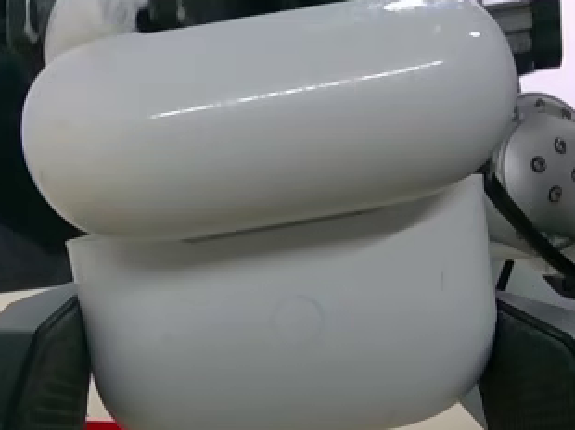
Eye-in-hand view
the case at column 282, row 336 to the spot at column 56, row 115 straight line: 4 cm
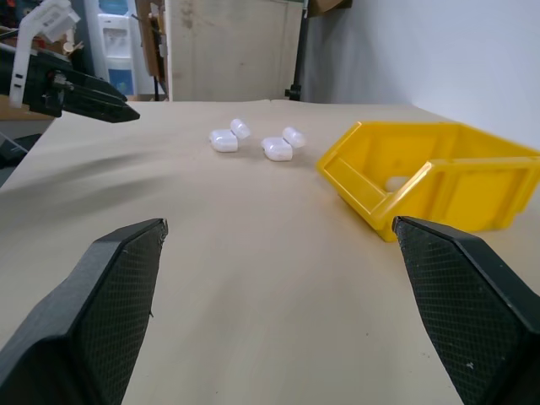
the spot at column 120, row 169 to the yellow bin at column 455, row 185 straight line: 36 cm
